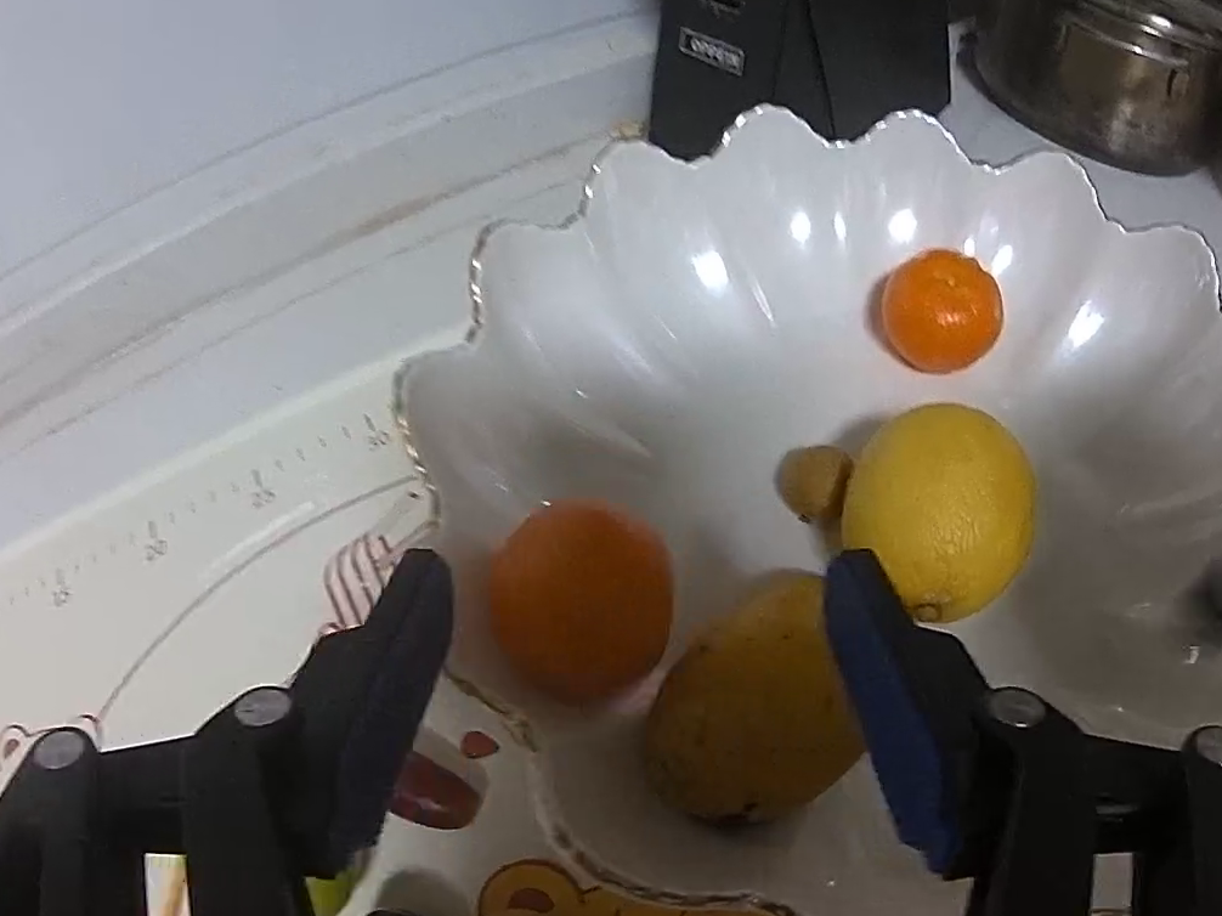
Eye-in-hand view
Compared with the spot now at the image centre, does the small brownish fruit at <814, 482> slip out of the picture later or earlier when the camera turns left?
earlier
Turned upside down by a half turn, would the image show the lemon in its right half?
no
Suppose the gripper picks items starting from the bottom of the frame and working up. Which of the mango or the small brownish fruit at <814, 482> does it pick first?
the mango
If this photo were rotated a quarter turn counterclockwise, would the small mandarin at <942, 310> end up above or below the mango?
above
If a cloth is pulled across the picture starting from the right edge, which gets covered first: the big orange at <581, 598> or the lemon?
the lemon
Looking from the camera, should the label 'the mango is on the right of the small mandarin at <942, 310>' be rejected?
yes
